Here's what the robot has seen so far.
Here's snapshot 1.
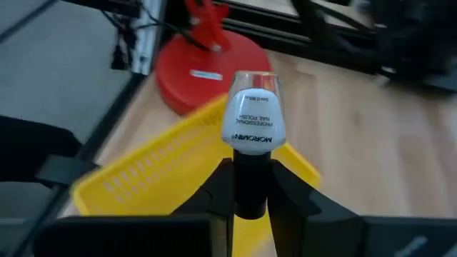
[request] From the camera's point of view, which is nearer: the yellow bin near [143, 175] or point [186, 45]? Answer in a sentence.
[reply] Out of the yellow bin near [143, 175] and point [186, 45], closest to the camera is the yellow bin near [143, 175].
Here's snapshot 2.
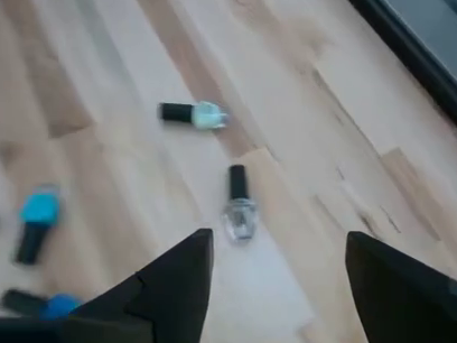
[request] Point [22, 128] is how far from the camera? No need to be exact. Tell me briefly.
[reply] From the lens, point [22, 128] is about 33 centimetres away.
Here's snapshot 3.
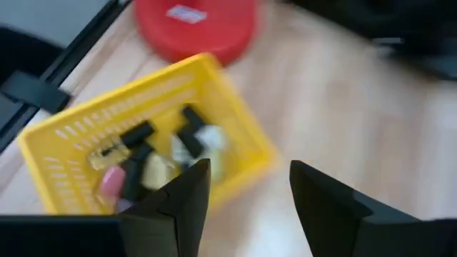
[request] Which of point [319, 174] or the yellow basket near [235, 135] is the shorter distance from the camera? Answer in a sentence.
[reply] Of point [319, 174] and the yellow basket near [235, 135], the camera is closer to point [319, 174].
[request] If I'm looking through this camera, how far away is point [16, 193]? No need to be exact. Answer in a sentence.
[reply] In this image, the depth of point [16, 193] is roughly 19 centimetres.
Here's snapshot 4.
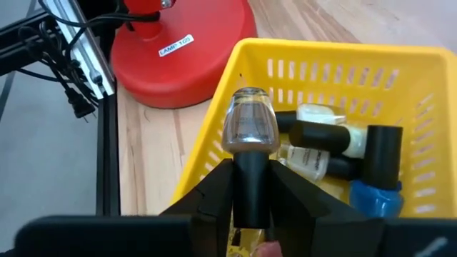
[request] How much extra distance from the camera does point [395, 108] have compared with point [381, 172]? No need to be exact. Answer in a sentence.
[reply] How much farther point [395, 108] is than point [381, 172] from the camera: 3 centimetres.
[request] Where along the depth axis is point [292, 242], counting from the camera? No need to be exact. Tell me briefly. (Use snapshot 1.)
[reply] Point [292, 242] is at a depth of 7 centimetres.
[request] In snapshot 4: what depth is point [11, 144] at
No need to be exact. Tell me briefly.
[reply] Looking through the camera, point [11, 144] is about 135 centimetres away.
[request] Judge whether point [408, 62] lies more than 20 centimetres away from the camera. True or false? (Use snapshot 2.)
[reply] True
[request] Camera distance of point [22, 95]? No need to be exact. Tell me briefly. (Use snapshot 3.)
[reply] Along the camera's viewing axis, point [22, 95] is 21 centimetres out.
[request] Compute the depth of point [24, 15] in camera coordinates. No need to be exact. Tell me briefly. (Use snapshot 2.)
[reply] The distance between the lens and point [24, 15] is 39 centimetres.
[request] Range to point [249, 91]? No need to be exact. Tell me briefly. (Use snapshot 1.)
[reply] Looking through the camera, point [249, 91] is about 9 centimetres away.
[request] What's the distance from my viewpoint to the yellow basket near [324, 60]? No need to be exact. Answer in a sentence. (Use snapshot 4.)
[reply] Seen from the camera, the yellow basket near [324, 60] lies at a depth of 14 centimetres.
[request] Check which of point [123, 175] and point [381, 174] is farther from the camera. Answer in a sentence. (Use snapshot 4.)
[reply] Given point [123, 175] and point [381, 174], the farther one from the lens is point [123, 175].
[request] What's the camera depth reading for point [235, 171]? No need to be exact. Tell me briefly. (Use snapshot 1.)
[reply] Looking through the camera, point [235, 171] is about 9 centimetres away.
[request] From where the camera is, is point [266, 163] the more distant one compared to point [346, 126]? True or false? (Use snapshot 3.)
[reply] False
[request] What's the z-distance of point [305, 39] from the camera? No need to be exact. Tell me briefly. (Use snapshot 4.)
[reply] The z-distance from the camera to point [305, 39] is 21 centimetres.
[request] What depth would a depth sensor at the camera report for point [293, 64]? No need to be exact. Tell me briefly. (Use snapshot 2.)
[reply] Point [293, 64] appears at a camera distance of 38 centimetres.
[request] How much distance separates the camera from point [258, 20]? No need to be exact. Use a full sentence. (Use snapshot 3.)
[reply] The distance between the camera and point [258, 20] comes out to 25 centimetres.
